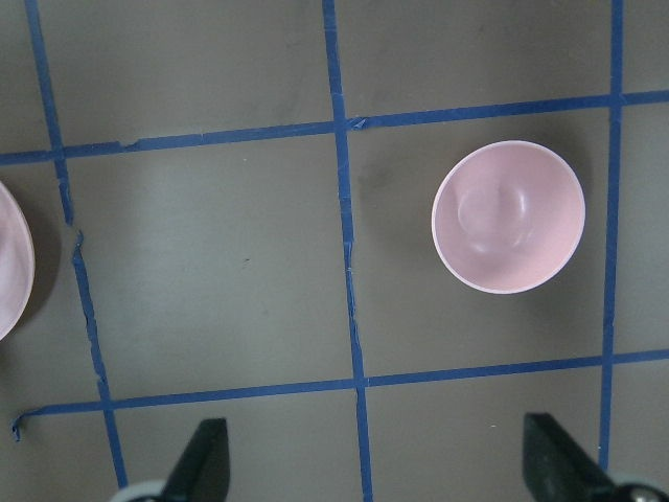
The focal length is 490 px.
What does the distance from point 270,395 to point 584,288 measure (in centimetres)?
31.0

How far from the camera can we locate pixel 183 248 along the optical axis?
43.3 cm

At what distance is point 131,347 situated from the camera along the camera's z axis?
1.484ft

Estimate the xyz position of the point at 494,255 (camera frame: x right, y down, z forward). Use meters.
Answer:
(0.139, 0.003, 0.426)

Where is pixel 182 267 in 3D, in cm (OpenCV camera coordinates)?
(-13.8, 1.3, 43.7)

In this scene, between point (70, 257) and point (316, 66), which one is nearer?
point (316, 66)

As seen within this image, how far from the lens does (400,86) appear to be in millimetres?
407

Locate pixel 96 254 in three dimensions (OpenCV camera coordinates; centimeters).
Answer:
(-21.4, 0.2, 43.3)

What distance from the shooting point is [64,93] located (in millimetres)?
405

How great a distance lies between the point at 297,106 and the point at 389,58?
0.086m

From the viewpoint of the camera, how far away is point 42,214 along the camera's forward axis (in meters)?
0.425

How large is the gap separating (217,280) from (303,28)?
228 mm

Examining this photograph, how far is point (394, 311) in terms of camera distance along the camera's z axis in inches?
17.65

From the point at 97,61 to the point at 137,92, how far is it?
0.040 meters

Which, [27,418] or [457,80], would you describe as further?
[27,418]

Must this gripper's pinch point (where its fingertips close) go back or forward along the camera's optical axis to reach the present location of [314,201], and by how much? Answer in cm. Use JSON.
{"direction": "forward", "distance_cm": 26.5}

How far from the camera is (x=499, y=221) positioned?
0.426 m

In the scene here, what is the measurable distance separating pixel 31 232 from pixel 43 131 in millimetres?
90

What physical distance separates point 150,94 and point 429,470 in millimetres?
435

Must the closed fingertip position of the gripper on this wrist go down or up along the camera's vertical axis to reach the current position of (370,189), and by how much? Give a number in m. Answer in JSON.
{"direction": "up", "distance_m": 0.113}

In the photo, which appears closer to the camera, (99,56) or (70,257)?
(99,56)

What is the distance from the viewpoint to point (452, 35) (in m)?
0.398

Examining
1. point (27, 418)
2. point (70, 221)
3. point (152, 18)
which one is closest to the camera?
point (152, 18)

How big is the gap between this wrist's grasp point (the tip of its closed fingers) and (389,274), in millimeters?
286

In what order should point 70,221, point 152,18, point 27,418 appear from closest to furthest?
1. point 152,18
2. point 70,221
3. point 27,418

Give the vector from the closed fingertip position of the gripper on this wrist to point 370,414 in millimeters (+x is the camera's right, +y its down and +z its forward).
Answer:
(21, 99, 309)

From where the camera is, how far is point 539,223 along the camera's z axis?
41.2 cm
